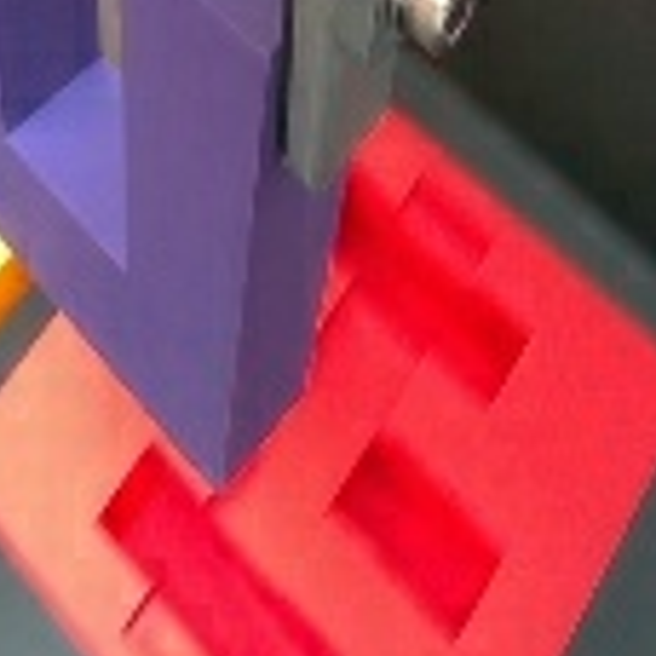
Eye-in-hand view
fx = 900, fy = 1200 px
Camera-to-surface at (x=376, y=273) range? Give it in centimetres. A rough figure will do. 45 centimeters.
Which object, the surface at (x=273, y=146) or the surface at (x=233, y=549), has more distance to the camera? The surface at (x=233, y=549).
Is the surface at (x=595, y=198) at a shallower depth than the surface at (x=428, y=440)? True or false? False.
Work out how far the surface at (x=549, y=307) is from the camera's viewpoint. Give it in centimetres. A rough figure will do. 41 centimeters.
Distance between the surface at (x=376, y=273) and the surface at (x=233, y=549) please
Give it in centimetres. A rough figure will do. 12 centimeters.
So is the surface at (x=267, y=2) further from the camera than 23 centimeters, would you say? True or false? False.
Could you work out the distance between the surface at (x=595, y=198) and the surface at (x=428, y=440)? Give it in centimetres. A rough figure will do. 16 centimeters.
